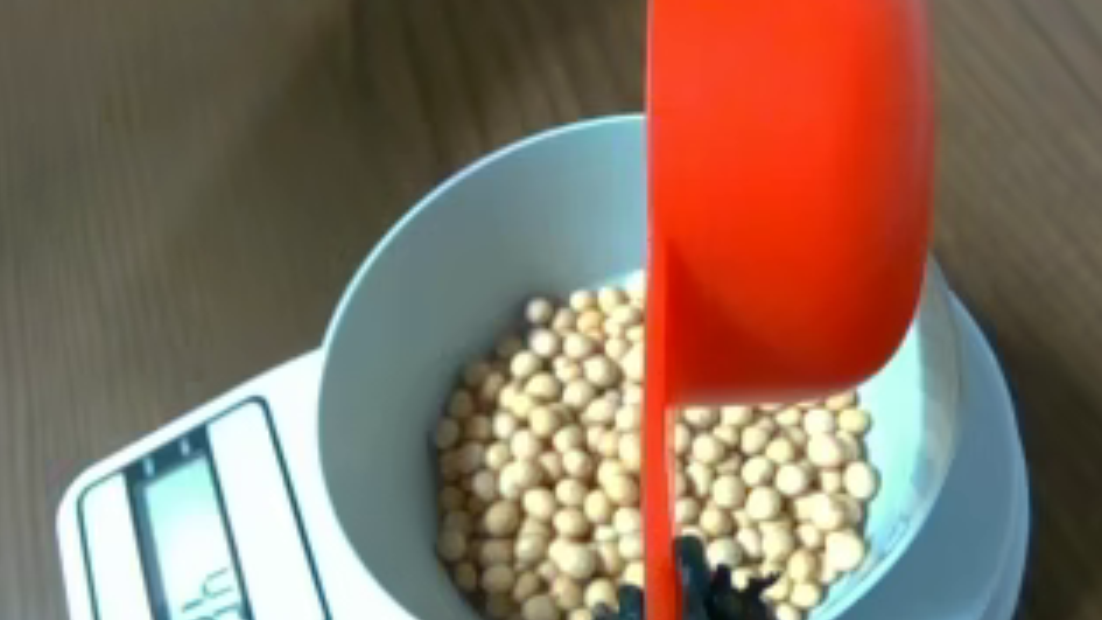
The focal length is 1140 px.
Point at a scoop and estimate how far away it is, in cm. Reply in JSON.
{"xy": [788, 89], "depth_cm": 10.1}
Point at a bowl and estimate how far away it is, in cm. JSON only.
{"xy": [526, 232], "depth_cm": 25.1}
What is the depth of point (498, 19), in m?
0.391
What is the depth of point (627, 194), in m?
0.252
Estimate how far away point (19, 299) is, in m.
0.348
